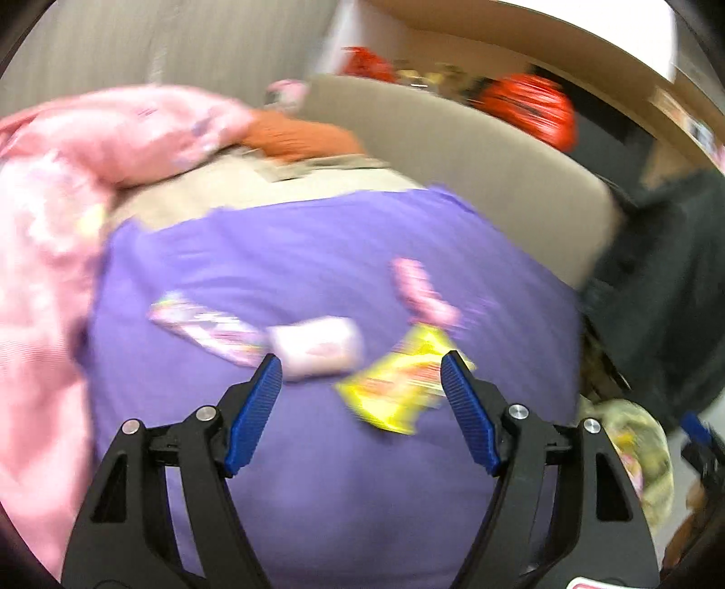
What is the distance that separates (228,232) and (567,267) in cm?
86.0

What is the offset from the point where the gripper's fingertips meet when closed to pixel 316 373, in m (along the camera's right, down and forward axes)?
(-0.039, 0.042, 0.113)

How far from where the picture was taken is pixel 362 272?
1.291 ft

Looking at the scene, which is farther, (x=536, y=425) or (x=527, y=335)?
(x=527, y=335)

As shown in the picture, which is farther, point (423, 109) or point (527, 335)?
point (423, 109)

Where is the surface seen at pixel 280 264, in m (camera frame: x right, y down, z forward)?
(-0.103, -0.032, 0.352)

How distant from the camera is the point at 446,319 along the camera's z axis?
33.0cm

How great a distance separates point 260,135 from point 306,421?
77.7 cm

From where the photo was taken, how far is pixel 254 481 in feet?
0.516

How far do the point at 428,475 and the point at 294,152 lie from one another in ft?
2.456

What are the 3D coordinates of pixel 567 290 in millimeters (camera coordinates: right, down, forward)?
(565, 4, 603)

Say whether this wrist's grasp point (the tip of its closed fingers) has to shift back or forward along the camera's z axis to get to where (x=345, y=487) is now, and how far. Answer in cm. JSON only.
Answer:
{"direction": "forward", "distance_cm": 4.4}

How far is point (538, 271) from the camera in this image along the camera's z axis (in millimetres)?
619

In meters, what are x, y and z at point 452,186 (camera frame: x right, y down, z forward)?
(0.308, -0.340, 0.841)

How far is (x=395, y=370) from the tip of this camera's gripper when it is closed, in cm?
13.7

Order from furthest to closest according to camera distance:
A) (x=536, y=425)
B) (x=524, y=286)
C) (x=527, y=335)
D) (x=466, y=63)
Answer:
(x=466, y=63) > (x=524, y=286) > (x=527, y=335) > (x=536, y=425)

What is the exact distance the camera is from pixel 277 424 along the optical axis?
0.663 ft

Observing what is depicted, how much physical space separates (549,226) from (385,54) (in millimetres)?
1403

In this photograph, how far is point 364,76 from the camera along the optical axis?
1.058 metres

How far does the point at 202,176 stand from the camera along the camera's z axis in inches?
20.43

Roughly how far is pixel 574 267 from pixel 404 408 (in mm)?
748

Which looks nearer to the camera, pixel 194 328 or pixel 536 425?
pixel 536 425

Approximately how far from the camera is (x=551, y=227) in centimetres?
66.5

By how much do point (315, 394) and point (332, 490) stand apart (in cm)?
9.0

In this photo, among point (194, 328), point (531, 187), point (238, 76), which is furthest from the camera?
point (238, 76)

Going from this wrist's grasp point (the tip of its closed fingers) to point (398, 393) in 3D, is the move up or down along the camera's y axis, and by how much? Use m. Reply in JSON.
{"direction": "down", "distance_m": 0.058}

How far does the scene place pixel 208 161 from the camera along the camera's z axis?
1.935 ft
